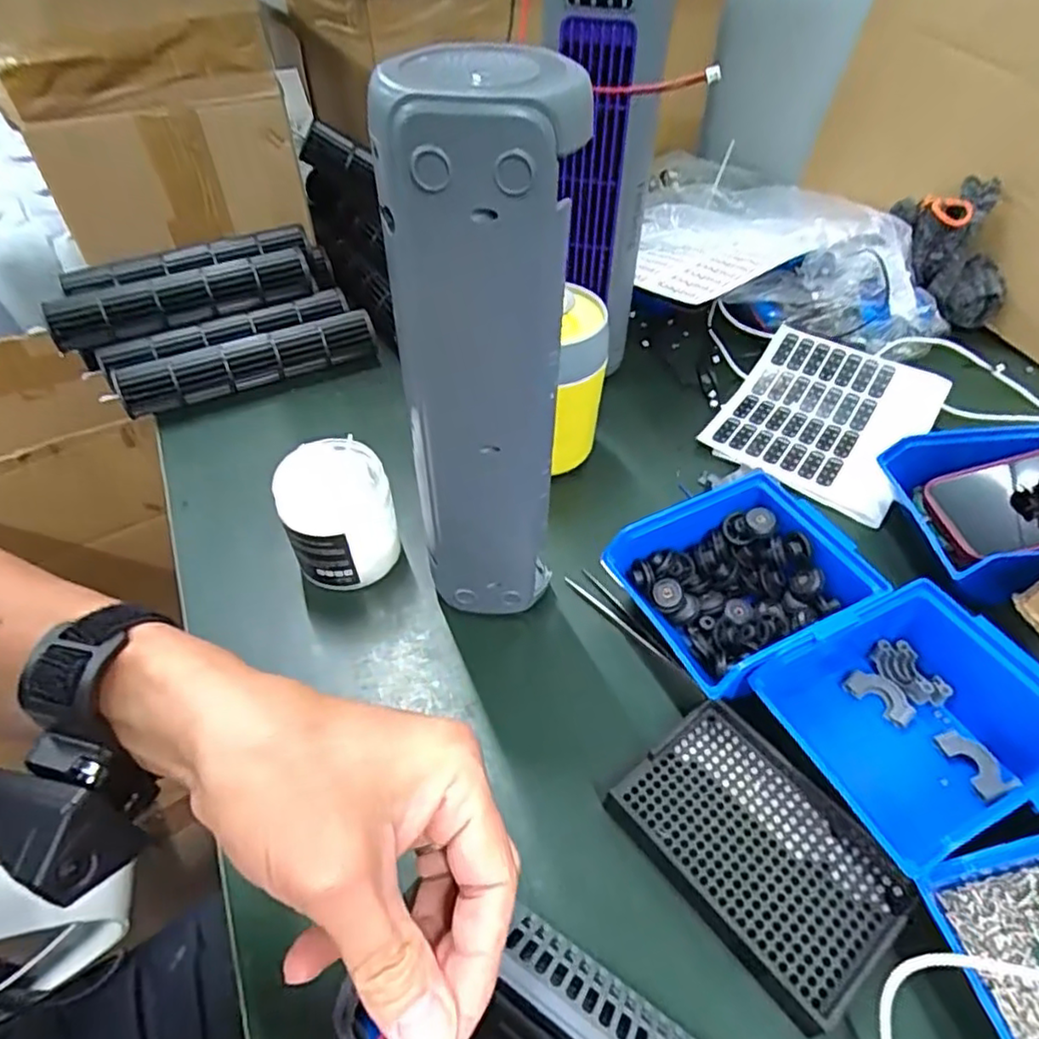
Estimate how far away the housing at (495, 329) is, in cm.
35.2
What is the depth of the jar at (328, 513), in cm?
46.1
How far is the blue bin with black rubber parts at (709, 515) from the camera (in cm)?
42.9
